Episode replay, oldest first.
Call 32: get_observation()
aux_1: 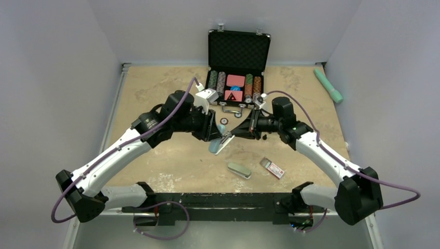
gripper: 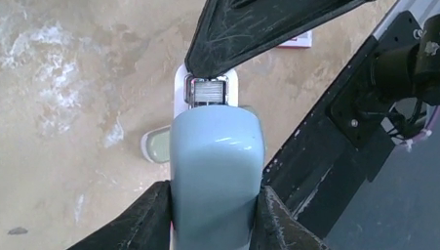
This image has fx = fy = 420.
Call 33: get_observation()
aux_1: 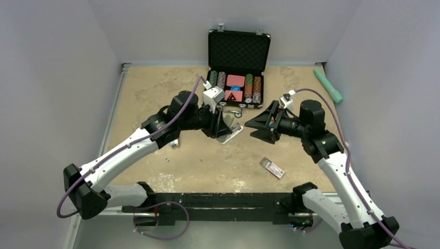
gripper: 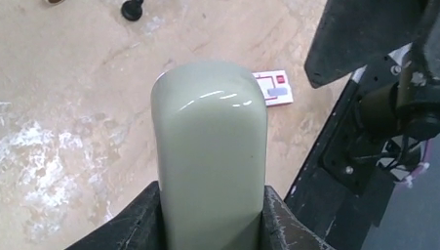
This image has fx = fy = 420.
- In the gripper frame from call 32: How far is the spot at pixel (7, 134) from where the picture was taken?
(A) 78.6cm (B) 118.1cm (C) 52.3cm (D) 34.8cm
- (D)
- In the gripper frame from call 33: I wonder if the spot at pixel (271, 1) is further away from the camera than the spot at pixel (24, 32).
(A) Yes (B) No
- (A)
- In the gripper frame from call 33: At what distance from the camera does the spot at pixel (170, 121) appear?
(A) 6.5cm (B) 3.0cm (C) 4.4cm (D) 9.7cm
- (D)
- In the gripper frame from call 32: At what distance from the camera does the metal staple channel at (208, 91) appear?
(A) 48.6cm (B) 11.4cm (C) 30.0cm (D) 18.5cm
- (D)
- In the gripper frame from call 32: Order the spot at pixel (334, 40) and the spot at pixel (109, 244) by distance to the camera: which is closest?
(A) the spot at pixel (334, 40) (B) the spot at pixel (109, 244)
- (B)
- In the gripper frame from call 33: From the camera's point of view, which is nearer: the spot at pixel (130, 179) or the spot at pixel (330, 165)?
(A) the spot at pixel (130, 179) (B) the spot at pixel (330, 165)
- (A)
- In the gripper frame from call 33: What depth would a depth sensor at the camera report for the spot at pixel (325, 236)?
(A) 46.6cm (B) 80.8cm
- (A)
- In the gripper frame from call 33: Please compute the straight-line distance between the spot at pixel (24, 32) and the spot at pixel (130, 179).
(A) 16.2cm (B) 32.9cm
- (A)
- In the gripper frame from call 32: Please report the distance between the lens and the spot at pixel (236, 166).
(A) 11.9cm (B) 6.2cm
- (A)
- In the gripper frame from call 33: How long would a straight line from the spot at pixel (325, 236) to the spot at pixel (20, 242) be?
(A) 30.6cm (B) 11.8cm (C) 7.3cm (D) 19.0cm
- (A)
